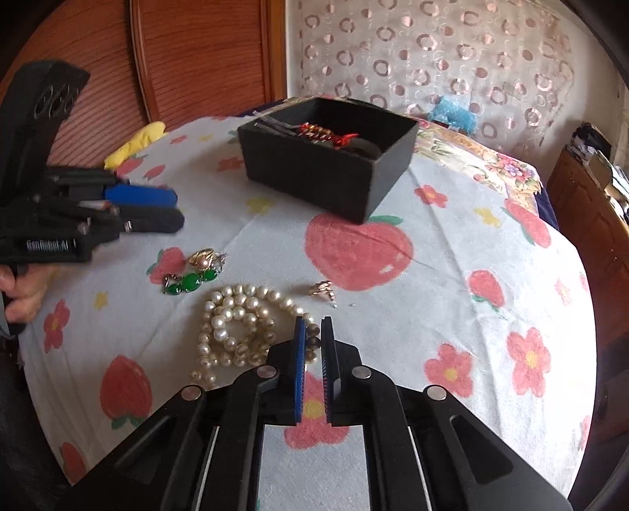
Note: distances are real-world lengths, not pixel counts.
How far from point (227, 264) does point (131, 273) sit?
89 millimetres

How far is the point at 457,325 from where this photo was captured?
13.1 cm

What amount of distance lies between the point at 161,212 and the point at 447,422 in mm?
175

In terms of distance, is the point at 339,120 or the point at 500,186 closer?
the point at 339,120

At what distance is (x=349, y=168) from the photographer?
5.89 inches

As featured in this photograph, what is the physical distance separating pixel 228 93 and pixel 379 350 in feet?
4.023

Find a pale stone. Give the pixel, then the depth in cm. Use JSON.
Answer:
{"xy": [205, 258], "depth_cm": 15.7}

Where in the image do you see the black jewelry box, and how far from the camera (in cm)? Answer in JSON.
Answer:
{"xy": [315, 177], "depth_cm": 17.4}

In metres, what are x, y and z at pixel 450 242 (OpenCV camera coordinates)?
(0.110, -0.018, 0.173)

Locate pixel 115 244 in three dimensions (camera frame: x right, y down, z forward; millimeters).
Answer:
(-193, -20, 177)

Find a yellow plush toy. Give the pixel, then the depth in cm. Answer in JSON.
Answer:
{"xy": [136, 144], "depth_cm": 45.4}

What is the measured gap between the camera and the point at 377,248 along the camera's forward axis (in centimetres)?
16.9

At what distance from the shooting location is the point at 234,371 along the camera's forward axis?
0.117 metres

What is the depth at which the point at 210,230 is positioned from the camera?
0.183 m

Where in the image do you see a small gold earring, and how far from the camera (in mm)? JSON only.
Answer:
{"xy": [324, 290], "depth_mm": 146}

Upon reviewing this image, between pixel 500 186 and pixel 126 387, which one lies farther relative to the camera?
pixel 500 186

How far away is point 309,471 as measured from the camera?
86mm

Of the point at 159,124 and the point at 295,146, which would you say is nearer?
the point at 295,146

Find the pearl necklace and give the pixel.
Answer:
[240, 326]

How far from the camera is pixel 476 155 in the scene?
88.6cm

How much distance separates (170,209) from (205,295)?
61 millimetres

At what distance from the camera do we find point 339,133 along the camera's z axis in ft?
0.820
